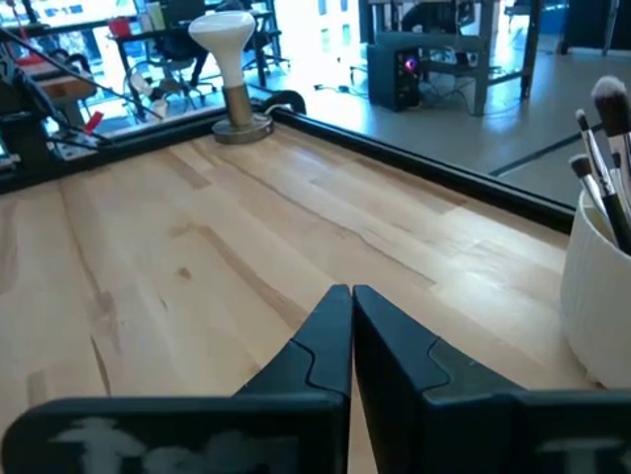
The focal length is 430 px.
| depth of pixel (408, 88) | 3.5 m |
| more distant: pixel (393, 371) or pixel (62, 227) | Pixel (62, 227) |
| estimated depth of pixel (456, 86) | 3.6 m |
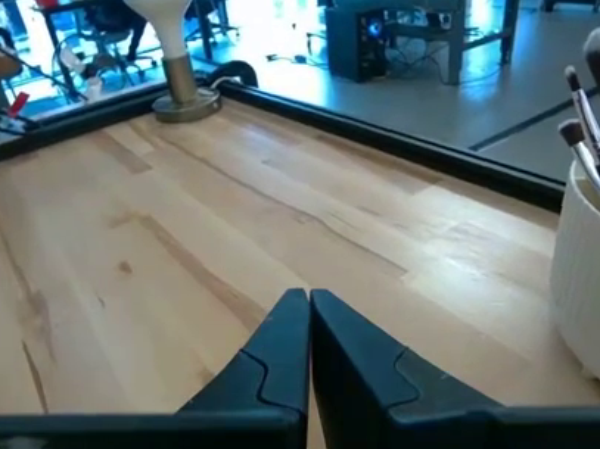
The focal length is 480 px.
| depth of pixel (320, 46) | 4.4 m |
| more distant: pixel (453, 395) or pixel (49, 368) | Pixel (49, 368) |
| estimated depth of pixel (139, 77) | 4.1 m |
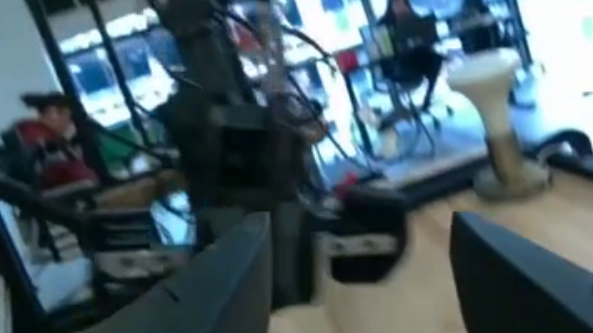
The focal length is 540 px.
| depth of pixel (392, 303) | 0.5 m |
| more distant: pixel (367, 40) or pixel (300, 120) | Pixel (367, 40) |
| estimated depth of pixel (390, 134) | 4.3 m |
